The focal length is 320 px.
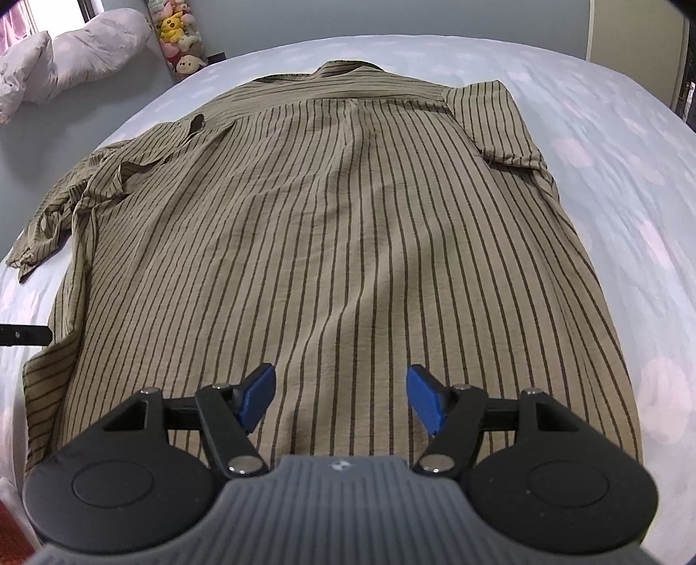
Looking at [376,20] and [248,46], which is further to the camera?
[248,46]

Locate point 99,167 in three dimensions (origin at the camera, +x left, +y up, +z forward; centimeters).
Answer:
(39.3, 20.4, 39.1)

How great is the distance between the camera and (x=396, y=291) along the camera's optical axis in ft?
0.753

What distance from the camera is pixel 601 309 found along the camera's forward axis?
18.4cm

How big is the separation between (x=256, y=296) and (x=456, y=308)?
0.152 m

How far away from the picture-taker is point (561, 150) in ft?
1.055

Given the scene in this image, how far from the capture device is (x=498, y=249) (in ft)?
0.780

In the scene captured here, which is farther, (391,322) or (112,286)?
(112,286)

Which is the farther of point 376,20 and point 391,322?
point 376,20

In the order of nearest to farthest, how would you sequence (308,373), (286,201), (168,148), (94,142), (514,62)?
(308,373) < (286,201) < (168,148) < (514,62) < (94,142)

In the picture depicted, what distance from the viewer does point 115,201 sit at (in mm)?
388

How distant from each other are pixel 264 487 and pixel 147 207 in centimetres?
42.6

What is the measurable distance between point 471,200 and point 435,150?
9.8 cm

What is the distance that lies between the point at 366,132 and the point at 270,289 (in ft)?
0.763

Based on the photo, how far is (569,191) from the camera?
0.276m

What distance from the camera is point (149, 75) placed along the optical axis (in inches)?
54.73

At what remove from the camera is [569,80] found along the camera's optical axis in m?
0.498

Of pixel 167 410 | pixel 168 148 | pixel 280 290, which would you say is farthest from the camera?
pixel 168 148

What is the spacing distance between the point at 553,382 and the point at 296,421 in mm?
163

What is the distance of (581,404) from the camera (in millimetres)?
154

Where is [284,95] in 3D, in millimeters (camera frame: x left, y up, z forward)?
(95, 325, 459)

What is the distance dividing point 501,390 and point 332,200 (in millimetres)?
221

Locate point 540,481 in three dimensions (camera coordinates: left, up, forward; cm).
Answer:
(-3.7, -3.5, 4.6)
